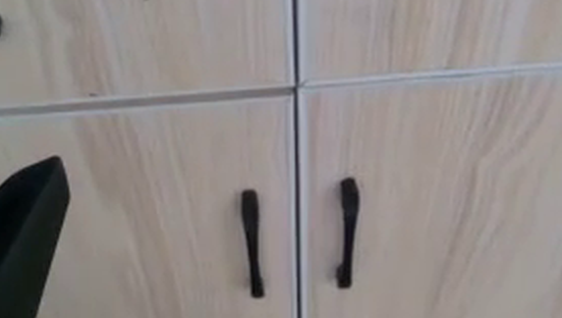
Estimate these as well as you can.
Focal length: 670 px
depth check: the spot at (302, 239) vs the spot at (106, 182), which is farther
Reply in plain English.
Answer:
Between the spot at (302, 239) and the spot at (106, 182), the greater distance from the camera belongs to the spot at (302, 239).
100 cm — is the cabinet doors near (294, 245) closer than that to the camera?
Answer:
yep
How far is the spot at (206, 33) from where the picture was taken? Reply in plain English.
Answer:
The depth at the spot at (206, 33) is 40.0 cm.
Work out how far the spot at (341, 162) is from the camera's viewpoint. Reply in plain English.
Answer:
In camera coordinates, the spot at (341, 162) has a depth of 50.9 cm.
